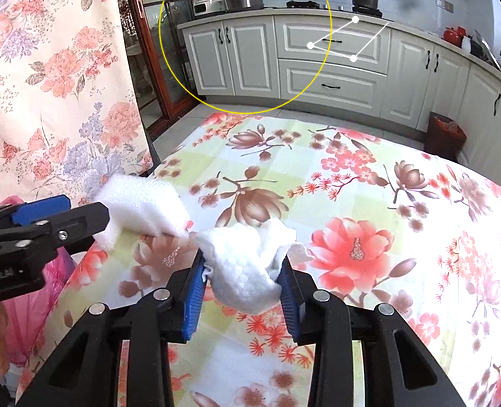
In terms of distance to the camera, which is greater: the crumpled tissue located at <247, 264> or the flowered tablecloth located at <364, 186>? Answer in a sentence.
The flowered tablecloth is the farther one.
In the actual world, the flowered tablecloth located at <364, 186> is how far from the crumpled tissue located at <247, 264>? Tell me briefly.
About 175 mm, straight-line.
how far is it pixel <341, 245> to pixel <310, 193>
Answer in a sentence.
That's roughly 64 mm.
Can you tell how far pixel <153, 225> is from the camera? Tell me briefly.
Roughly 185 mm.
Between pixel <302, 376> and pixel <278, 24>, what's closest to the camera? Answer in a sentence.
The nearer one is pixel <302, 376>.
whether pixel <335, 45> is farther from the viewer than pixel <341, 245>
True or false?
true
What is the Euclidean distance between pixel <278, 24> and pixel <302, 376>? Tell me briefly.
Straight line: 1563 mm.
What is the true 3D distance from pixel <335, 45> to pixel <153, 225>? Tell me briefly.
Best guess: 1422 mm.
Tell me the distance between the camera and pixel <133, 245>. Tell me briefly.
Somewhere near 198 mm.
